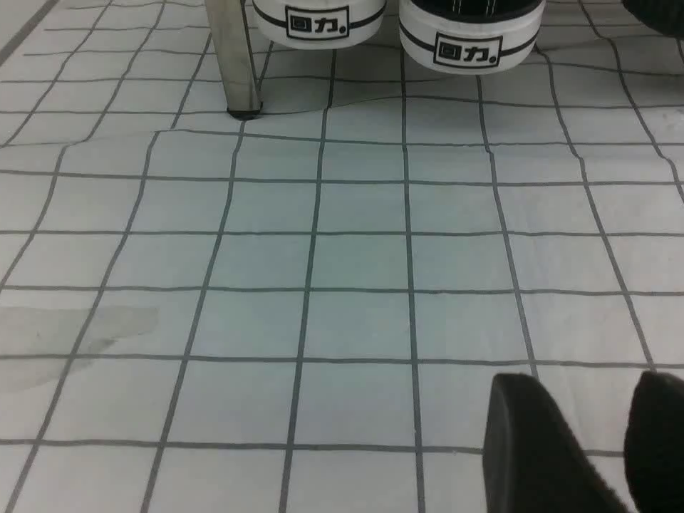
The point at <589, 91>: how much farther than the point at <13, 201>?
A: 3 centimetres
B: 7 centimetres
B
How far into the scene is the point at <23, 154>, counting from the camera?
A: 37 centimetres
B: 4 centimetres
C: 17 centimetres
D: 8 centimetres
A
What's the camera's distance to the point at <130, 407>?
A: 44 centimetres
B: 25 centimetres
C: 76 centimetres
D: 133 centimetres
B
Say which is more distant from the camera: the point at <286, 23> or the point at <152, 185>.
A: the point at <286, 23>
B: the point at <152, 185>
B
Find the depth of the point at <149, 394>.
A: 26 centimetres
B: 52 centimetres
A
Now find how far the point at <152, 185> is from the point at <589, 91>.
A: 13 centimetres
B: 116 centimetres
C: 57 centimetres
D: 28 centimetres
D
